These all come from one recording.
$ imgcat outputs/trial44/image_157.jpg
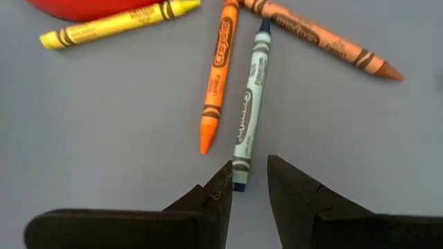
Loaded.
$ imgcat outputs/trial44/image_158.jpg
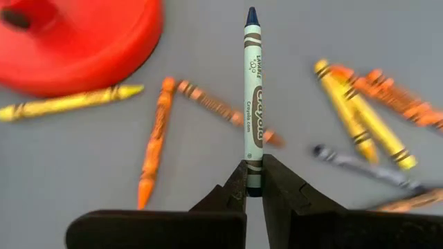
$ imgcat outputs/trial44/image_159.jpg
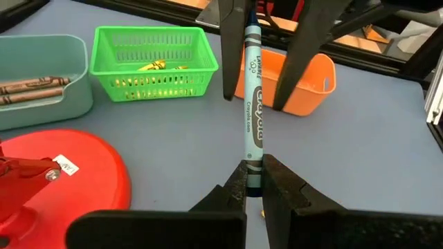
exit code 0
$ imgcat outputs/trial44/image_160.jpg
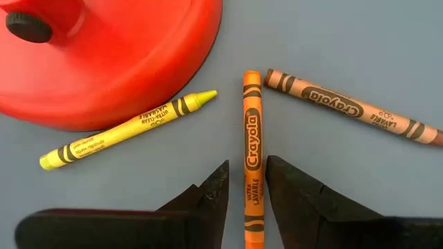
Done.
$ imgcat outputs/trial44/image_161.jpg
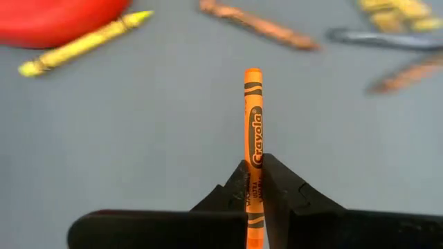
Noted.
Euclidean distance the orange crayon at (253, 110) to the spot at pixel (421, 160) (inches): 6.3
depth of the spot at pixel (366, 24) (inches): 6.7
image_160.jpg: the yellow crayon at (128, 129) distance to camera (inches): 4.0
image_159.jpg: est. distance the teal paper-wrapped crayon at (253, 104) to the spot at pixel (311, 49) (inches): 1.5
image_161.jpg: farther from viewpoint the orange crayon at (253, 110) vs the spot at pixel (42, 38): spot at pixel (42, 38)
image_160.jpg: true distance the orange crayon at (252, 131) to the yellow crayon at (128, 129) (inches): 2.2
